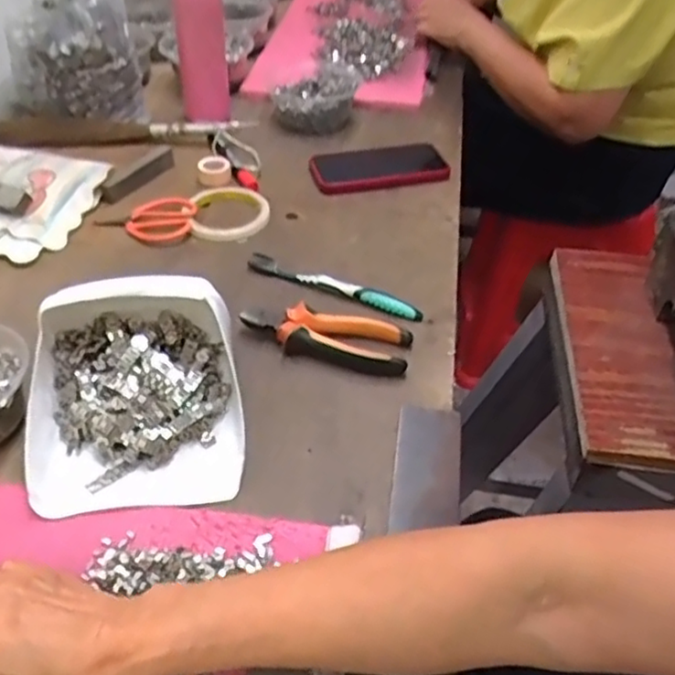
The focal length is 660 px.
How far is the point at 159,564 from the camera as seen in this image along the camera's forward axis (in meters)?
0.427

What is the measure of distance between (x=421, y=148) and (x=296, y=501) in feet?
1.772

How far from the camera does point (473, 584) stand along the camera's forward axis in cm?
33.5

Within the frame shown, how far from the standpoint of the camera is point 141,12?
3.766 ft

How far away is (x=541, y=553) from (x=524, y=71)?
2.912 ft

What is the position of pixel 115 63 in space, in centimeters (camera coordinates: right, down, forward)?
(-28.0, -34.6, 83.5)

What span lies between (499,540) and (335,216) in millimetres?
501

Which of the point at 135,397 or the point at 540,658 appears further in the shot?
the point at 135,397

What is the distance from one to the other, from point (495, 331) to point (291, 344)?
102.3 cm

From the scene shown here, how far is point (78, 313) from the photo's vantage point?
1.815ft

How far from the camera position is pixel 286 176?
823 millimetres

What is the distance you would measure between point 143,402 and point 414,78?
76.8cm

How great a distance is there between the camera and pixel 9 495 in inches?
18.26

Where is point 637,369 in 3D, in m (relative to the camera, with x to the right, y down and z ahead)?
(0.289, 0.030, 0.636)

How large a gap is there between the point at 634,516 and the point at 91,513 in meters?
0.345

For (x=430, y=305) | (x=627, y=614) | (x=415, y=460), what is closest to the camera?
(x=627, y=614)

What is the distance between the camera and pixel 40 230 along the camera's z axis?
70.1cm

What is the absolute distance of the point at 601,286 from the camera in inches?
29.24

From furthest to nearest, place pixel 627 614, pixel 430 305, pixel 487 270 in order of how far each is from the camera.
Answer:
1. pixel 487 270
2. pixel 430 305
3. pixel 627 614

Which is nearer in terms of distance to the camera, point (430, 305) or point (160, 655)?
point (160, 655)

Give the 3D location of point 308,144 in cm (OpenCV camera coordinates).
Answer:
(-3.8, -25.6, 87.4)

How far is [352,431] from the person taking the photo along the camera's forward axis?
0.530 m

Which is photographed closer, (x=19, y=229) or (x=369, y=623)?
(x=369, y=623)
